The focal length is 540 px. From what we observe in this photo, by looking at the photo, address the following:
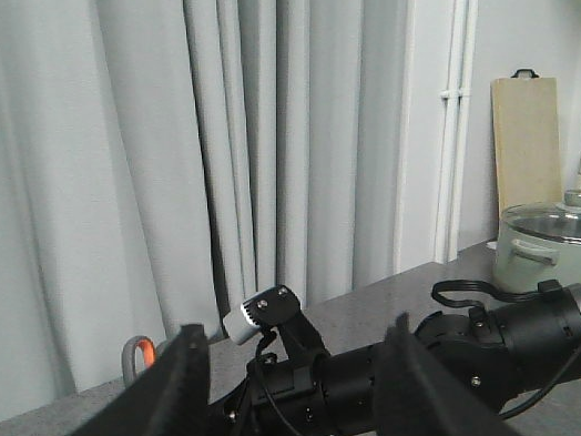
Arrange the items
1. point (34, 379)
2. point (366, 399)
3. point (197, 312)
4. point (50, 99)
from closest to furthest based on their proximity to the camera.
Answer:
1. point (366, 399)
2. point (50, 99)
3. point (34, 379)
4. point (197, 312)

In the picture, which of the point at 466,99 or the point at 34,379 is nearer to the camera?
the point at 34,379

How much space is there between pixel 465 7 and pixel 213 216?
635 millimetres

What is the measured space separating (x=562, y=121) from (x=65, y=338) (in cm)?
123.9

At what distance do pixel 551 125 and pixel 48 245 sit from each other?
1.141 meters

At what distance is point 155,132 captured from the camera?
2.349 feet

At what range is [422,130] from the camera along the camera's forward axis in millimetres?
1055

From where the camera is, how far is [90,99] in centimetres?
61.1

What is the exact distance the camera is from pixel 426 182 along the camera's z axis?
1.096 m

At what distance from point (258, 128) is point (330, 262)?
28.8 cm

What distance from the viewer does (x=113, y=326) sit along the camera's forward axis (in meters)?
0.693

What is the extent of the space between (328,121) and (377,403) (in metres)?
0.811

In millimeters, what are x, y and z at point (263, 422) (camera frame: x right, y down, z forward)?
(-19, 144, 392)

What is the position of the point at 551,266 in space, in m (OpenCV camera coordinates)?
(0.417, 0.078, 0.877)

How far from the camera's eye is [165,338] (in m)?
0.759

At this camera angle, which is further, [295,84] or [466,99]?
[466,99]

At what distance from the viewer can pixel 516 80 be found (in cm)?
120.0

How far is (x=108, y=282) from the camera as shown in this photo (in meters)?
0.675

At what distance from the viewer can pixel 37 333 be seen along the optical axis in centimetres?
64.4

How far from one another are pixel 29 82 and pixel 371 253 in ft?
2.170

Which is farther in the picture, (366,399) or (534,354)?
(366,399)

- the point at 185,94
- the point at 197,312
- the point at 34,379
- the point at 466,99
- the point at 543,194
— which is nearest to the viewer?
the point at 34,379

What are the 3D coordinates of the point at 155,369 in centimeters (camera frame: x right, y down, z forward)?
(-2.2, 2.5, 9.2)
